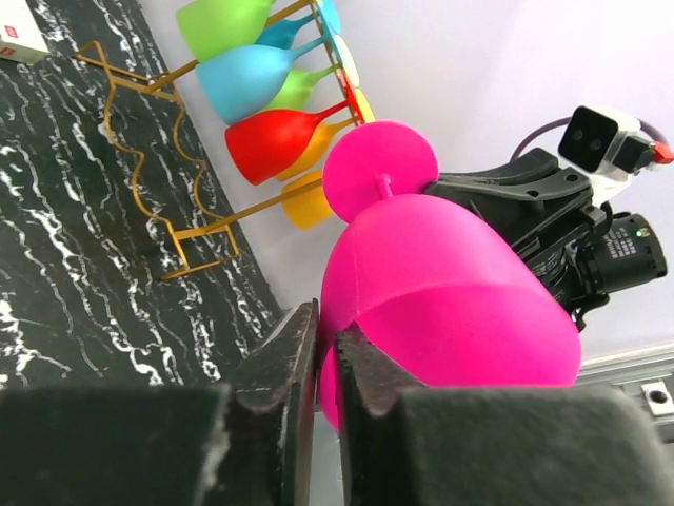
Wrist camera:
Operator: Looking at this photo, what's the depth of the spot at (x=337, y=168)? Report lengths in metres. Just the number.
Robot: 0.256
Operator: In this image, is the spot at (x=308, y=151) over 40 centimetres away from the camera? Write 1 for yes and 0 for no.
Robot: 1
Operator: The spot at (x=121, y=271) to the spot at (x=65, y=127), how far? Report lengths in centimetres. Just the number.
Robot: 19.7
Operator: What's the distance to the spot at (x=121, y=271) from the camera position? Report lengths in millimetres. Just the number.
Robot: 532
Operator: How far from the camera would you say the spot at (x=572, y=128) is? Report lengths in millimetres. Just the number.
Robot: 321
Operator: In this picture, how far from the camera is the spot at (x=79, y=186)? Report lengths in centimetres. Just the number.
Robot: 51.3
